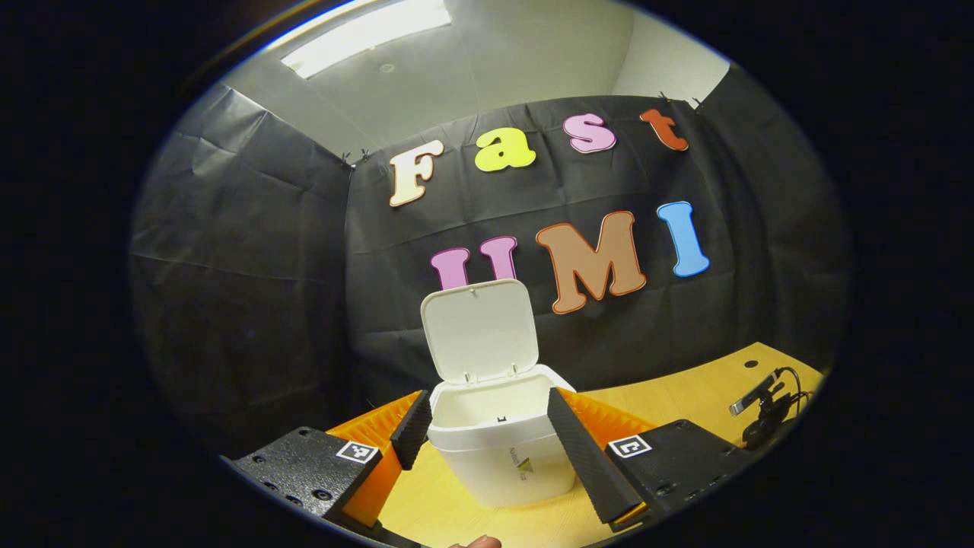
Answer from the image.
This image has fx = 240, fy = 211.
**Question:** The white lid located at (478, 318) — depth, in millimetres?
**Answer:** 399 mm

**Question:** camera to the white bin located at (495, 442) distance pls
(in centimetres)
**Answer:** 22.8 cm

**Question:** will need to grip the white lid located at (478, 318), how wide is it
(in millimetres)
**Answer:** 188 mm

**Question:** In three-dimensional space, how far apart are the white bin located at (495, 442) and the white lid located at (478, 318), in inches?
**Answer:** 9.0 in

